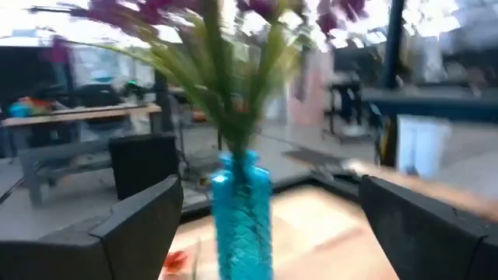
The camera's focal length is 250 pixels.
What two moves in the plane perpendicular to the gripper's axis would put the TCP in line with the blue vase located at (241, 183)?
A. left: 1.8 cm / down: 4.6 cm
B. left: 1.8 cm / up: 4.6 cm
A.
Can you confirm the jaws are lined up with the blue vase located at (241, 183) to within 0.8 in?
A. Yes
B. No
B.
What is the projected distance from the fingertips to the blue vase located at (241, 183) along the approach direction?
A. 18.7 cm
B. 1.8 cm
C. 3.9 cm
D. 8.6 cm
D.
